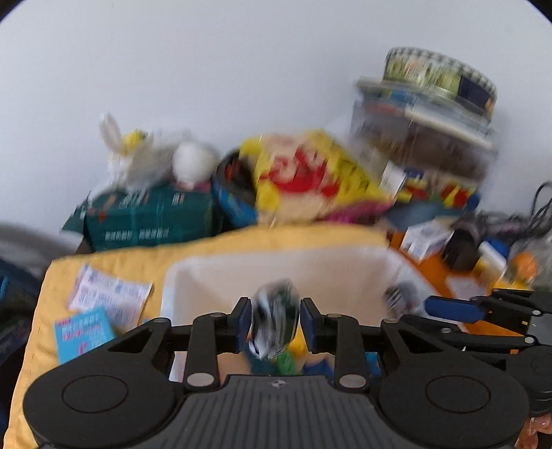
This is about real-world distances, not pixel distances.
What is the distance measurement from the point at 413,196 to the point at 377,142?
0.13 m

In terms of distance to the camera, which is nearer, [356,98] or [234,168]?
[234,168]

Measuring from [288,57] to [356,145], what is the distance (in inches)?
10.49

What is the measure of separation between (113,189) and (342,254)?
1.476ft

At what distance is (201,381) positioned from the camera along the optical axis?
60 millimetres

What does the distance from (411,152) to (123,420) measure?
0.54m

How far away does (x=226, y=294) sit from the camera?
272mm

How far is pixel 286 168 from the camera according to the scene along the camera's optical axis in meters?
0.41

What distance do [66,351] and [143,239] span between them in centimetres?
27.5

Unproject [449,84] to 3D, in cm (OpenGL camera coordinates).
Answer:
(29.1, 27.0, -29.4)

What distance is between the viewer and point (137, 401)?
4.8 cm

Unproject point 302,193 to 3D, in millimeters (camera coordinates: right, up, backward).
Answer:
(43, 85, -410)

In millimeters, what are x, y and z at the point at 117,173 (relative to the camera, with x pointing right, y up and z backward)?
(-291, 132, -398)

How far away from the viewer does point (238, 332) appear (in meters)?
0.10

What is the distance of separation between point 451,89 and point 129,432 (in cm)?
51.5

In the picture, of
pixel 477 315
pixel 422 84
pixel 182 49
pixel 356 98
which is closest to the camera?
pixel 477 315

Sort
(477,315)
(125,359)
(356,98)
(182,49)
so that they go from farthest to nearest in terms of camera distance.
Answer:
(356,98) > (182,49) > (477,315) > (125,359)

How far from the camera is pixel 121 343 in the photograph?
72 millimetres

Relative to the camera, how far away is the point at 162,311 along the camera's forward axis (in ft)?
0.62

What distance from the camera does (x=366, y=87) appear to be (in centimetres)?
50.5

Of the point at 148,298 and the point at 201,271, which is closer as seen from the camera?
the point at 201,271

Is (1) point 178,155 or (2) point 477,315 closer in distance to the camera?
(2) point 477,315

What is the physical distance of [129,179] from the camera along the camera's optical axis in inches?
17.00
